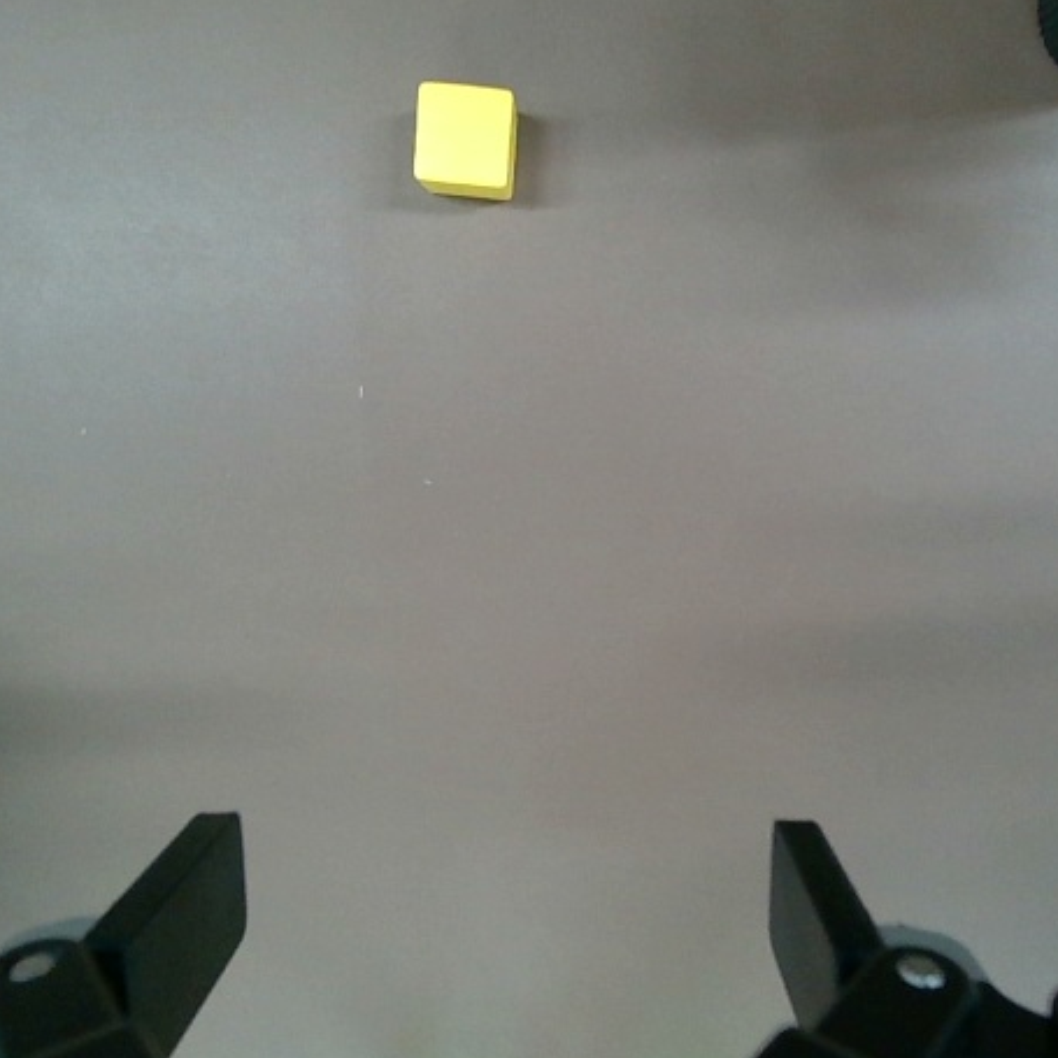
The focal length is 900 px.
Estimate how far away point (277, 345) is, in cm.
54.1
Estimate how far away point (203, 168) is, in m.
0.520
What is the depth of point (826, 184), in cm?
52.4
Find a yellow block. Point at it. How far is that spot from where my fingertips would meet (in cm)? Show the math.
Where the fingertips would meet: at (516, 842), depth ≈ 16.4 cm
Yellow block: at (463, 122), depth ≈ 47.2 cm
Ahead = object depth − fingertip depth = 47.2 − 16.4 = 30.8 cm
Right of the fingertips ≈ -4.8 cm
Down from the fingertips ≈ -26.7 cm
Distance = √(ahead² + right² + down²) = √(30.8² + (-4.8)² + (-26.7)²) = 41.0 cm
